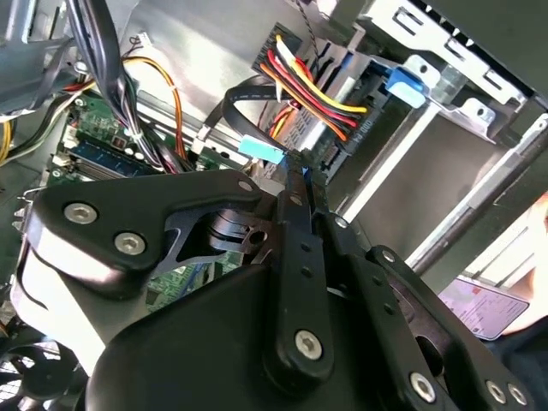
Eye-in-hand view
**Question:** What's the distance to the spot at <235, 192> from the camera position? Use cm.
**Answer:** around 10.7 centimetres

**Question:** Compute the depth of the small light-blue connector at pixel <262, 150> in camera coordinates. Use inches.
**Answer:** around 6.3 inches

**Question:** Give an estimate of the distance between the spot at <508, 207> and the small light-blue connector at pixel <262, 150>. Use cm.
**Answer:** around 12.0 centimetres

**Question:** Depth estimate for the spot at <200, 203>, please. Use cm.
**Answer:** around 9.5 centimetres

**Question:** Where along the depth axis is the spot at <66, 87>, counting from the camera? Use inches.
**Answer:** around 9.6 inches

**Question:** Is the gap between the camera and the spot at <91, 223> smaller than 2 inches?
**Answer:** no

